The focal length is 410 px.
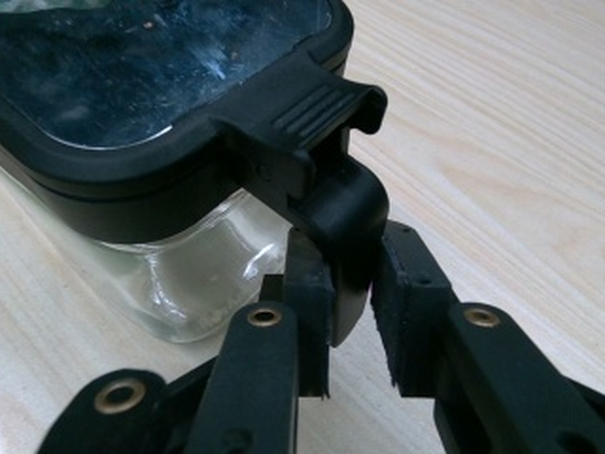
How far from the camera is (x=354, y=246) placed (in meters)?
0.082

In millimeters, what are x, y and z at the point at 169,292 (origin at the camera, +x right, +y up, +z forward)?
(-40, -20, 124)

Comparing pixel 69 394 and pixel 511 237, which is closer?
pixel 69 394

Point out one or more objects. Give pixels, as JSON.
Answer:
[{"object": "black-framed lid", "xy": [121, 86]}]

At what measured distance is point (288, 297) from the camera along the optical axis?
74 mm

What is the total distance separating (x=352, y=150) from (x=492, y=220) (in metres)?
0.068

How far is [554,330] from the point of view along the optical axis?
149 millimetres

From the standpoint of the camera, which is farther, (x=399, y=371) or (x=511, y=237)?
(x=511, y=237)

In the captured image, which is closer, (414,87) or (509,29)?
(414,87)

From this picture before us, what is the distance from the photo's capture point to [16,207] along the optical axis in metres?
0.156

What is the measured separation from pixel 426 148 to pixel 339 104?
130mm

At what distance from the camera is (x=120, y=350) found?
132mm

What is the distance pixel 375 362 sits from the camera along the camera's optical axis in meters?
0.137

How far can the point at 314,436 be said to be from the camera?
12.4 centimetres

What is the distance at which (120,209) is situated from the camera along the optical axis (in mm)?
71

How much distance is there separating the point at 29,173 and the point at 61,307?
0.280ft

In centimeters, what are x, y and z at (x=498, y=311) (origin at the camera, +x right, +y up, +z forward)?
(3.4, -1.5, 7.1)
